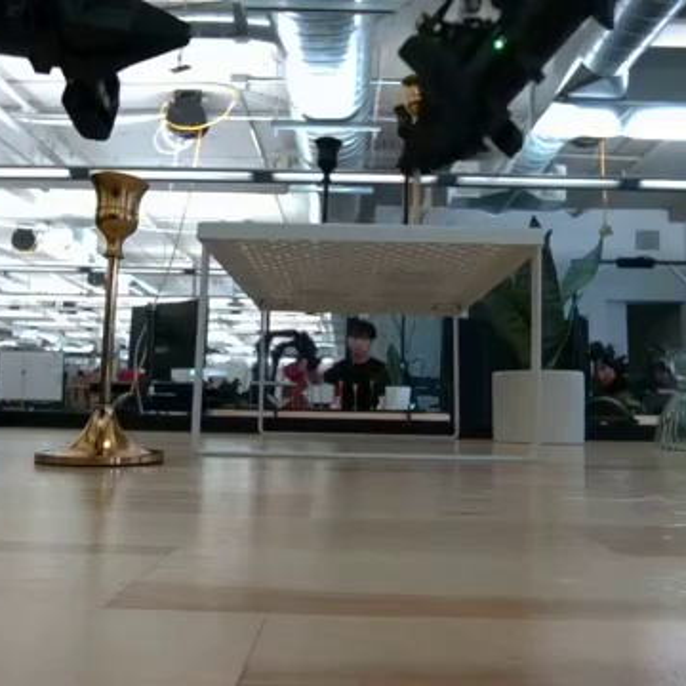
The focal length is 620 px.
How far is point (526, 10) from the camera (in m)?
0.515
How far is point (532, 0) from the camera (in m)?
0.513
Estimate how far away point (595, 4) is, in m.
0.498
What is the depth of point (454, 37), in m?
0.547
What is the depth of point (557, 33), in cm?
51.8
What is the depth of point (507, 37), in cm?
52.3
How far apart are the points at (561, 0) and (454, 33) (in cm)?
8.9
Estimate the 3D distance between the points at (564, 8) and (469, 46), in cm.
8.0
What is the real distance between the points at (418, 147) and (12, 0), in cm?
33.4
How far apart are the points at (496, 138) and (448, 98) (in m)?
0.166
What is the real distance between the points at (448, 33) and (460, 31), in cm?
1.3
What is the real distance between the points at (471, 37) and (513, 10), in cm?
3.9
